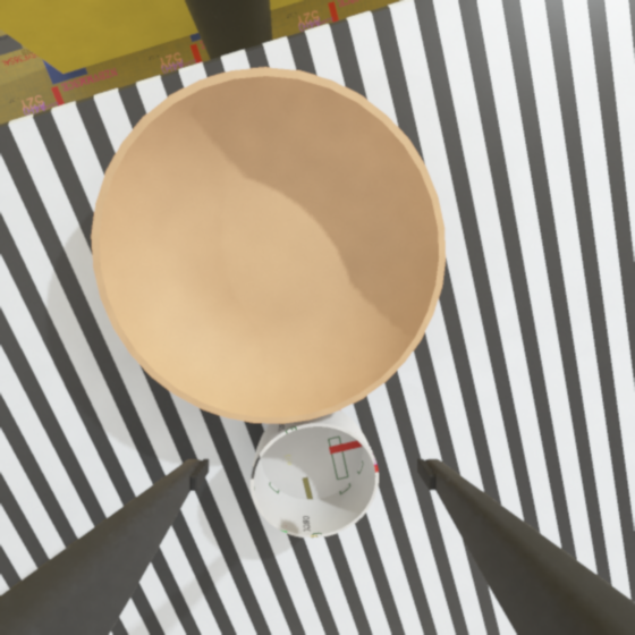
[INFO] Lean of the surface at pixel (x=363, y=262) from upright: 65 degrees
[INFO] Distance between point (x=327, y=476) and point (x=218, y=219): 148 millimetres
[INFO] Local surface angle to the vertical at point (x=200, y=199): 65 degrees
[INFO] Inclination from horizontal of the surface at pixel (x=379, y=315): 41 degrees
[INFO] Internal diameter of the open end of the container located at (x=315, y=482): 59 millimetres
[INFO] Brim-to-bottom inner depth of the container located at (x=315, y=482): 25 millimetres
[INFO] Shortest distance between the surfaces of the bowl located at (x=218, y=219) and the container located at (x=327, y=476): 5 millimetres
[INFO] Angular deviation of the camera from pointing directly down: 13 degrees
